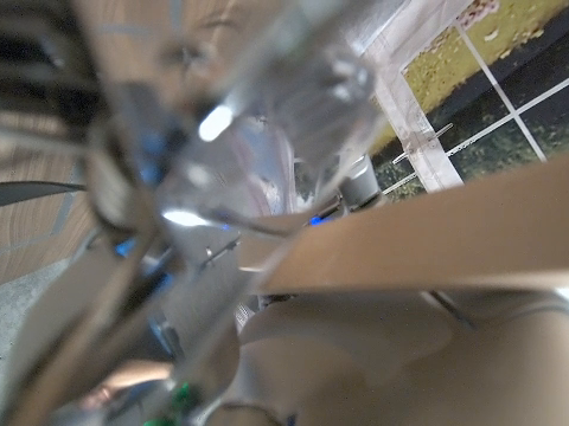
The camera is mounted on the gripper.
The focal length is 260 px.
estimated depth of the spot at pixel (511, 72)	287 mm.
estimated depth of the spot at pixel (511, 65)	286 mm.
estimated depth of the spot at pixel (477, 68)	307 mm.
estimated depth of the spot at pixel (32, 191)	384 mm.
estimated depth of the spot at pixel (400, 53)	366 mm.
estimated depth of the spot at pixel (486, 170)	317 mm.
